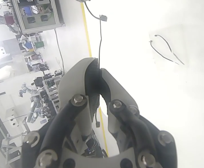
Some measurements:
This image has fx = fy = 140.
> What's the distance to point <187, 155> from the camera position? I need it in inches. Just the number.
14.9
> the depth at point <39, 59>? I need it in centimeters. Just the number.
639.0
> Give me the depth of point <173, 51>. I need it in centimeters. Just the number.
29.9
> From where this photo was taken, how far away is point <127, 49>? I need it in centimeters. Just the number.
43.6
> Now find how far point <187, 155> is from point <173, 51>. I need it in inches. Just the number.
11.4
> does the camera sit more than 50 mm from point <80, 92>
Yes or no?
yes
